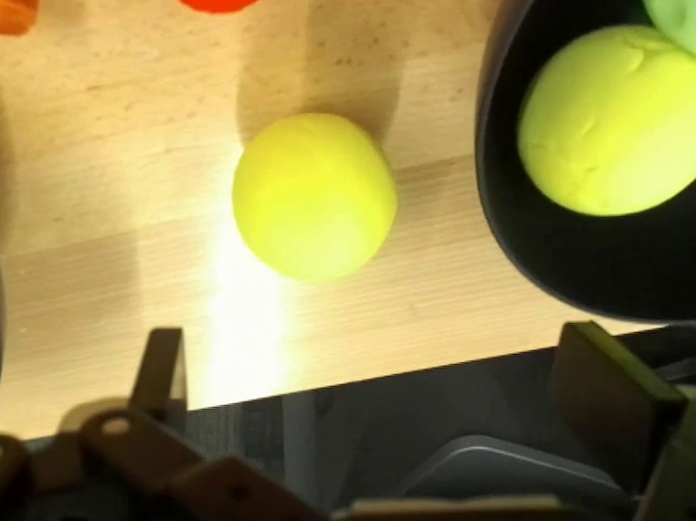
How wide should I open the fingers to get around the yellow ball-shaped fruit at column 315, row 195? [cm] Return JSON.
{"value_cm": 5.7}
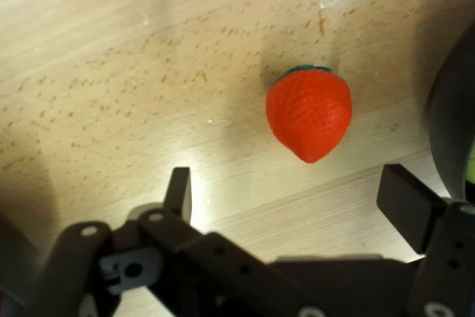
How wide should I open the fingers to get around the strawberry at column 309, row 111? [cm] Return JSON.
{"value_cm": 4.4}
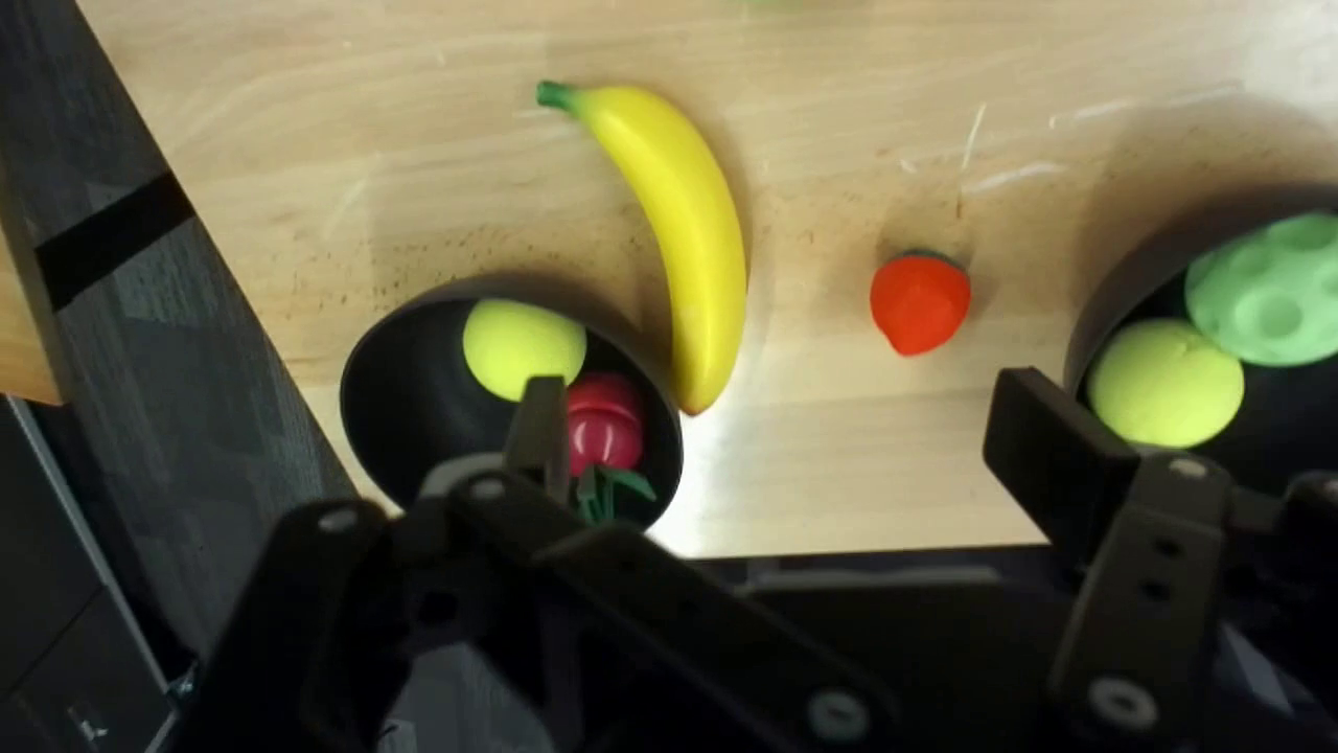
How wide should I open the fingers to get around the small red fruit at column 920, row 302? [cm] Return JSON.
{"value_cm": 4.4}
